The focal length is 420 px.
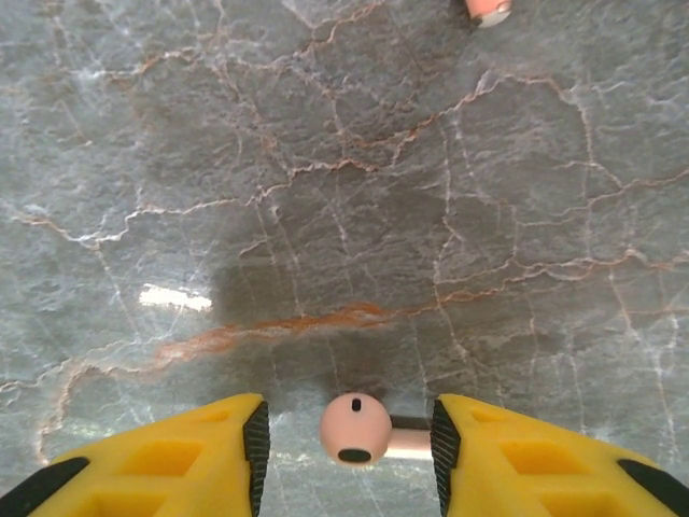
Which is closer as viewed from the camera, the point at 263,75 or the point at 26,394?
the point at 263,75

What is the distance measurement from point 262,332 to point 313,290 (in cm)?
1.6

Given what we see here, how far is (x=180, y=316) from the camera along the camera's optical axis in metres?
0.091

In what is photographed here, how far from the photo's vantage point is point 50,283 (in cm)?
9.0

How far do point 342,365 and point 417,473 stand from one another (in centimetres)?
3.6

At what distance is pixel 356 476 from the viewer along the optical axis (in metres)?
0.105

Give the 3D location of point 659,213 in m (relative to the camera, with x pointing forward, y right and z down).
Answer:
(0.078, 0.058, -0.008)

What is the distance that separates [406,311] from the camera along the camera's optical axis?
3.47 inches

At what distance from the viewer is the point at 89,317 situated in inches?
3.64

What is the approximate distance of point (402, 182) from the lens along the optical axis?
79mm

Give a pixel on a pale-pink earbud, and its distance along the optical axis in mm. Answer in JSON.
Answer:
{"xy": [355, 427], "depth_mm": 88}

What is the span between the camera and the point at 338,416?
0.294 feet

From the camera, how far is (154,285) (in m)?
0.089

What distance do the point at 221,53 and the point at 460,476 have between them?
0.084 metres

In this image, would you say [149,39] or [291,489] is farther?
[291,489]

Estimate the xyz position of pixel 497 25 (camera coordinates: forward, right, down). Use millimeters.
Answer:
(69, 25, -38)
